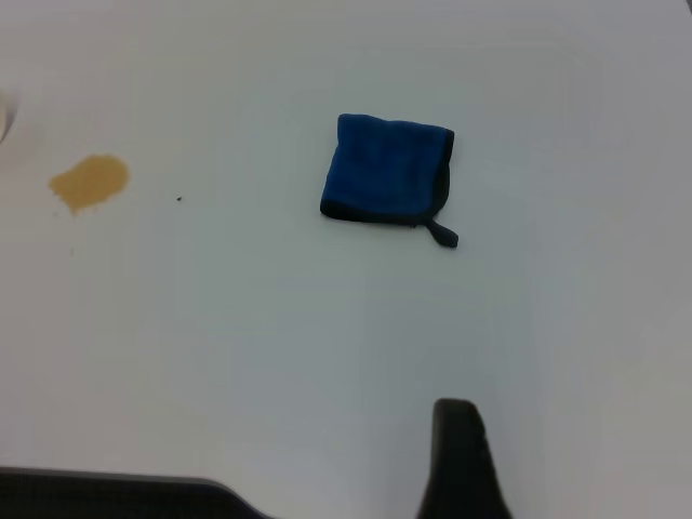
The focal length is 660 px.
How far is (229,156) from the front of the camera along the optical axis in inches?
24.30

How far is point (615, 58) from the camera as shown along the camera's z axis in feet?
2.22

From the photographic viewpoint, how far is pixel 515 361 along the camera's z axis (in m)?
0.50

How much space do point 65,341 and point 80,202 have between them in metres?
0.14

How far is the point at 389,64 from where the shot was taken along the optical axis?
67.9 cm

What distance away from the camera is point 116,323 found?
1.726 feet

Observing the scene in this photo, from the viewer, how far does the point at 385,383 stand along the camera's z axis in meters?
0.50

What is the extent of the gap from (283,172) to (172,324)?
0.578 feet

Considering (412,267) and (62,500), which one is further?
(412,267)

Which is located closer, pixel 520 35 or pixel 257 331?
pixel 257 331

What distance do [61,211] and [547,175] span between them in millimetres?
436

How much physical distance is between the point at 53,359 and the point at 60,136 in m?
0.23

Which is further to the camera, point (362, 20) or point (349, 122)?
point (362, 20)

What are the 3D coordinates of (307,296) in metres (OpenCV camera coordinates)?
(-0.027, 0.026, 0.537)

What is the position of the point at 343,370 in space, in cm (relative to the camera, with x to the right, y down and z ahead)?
(0.2, 8.1, 50.2)

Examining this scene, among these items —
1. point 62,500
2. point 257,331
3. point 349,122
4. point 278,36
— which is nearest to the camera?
point 62,500

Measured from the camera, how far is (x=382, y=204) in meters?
0.57

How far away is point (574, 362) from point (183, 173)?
14.73 inches

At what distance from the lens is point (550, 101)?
25.51 inches

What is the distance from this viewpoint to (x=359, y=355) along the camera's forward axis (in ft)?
1.67

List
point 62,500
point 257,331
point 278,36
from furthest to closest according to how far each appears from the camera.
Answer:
point 278,36, point 257,331, point 62,500

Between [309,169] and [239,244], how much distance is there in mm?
102

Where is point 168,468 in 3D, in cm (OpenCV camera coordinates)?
(-12.1, 14.3, 46.5)
